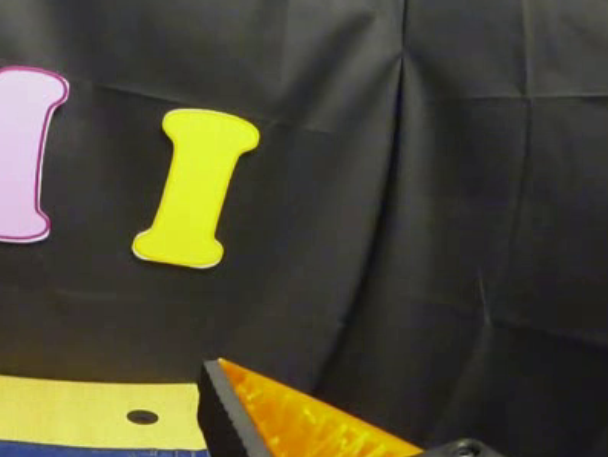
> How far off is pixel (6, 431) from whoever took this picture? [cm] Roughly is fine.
55
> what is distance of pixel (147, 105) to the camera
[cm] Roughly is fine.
67
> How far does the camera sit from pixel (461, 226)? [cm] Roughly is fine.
82
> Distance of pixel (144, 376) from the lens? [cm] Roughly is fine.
80
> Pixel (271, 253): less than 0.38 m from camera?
Nope
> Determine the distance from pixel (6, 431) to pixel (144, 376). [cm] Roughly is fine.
28
